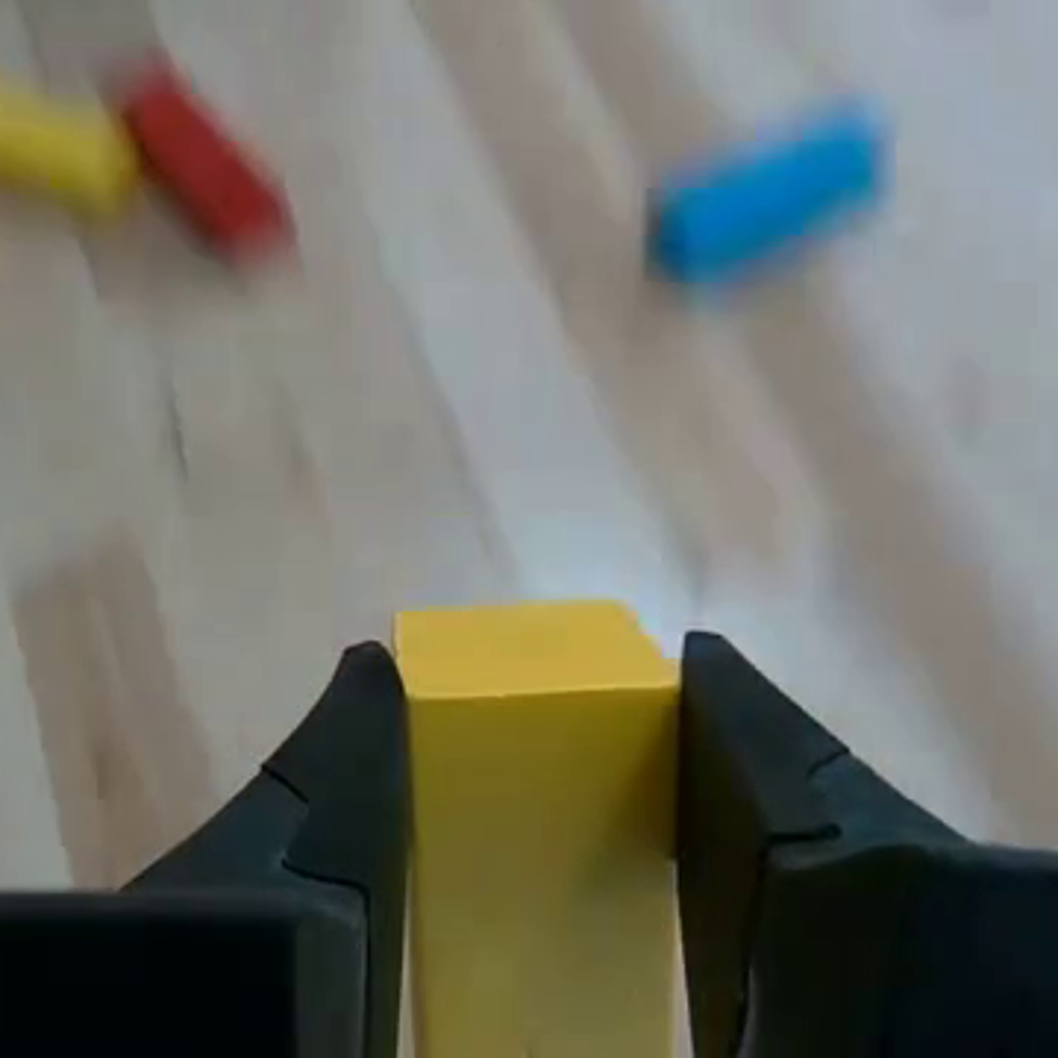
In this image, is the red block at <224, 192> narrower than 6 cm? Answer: Yes.
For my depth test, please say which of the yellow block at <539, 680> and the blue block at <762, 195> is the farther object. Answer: The blue block is more distant.
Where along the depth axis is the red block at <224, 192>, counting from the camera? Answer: It's about 29.6 cm away.
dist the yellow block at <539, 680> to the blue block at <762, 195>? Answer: Somewhere around 24.6 cm.
